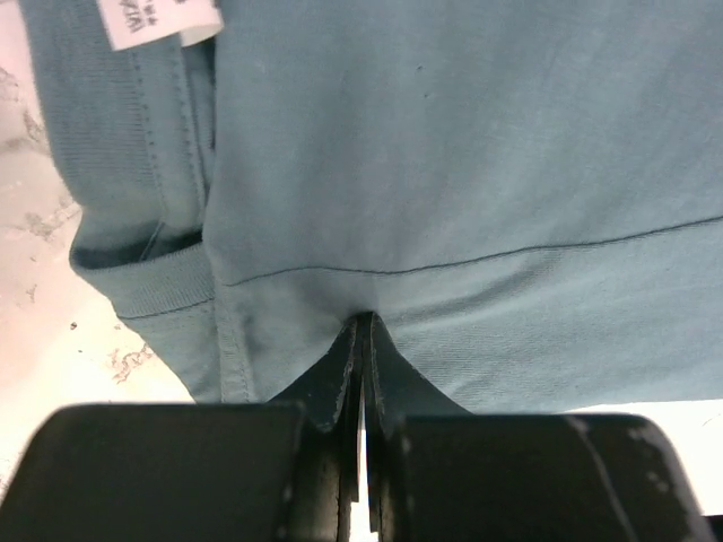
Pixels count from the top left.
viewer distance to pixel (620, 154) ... 4.4 inches
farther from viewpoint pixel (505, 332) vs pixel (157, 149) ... Pixel (505, 332)
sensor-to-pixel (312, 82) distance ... 4.0 inches
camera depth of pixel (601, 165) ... 4.5 inches
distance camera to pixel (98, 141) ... 3.9 inches
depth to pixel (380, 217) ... 4.8 inches
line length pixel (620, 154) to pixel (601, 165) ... 0.2 inches
